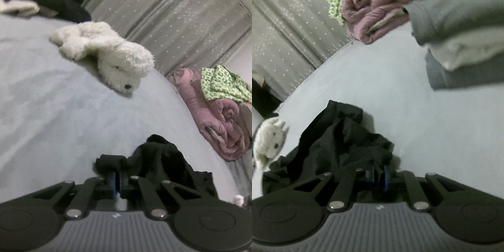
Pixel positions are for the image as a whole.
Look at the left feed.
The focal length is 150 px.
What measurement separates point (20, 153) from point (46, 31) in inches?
15.25

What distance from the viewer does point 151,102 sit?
44.4cm

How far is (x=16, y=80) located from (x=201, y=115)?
86.3 centimetres

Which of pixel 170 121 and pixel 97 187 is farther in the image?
pixel 170 121

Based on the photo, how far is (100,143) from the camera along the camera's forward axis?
7.05 inches

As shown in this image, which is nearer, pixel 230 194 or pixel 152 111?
pixel 152 111

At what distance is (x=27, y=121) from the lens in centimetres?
12.2

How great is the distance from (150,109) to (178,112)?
302mm

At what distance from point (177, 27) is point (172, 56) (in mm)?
491

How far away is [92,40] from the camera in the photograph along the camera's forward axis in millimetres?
266

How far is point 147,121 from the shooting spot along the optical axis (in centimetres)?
32.2

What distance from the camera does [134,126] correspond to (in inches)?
10.56

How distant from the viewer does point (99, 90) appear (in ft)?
0.878

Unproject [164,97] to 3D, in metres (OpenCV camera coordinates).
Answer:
(0.165, -0.125, 0.612)

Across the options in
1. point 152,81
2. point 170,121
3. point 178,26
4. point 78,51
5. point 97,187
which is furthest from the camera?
point 178,26

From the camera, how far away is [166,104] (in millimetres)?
560

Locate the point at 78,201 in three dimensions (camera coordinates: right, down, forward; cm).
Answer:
(-2.4, 3.9, 6.6)
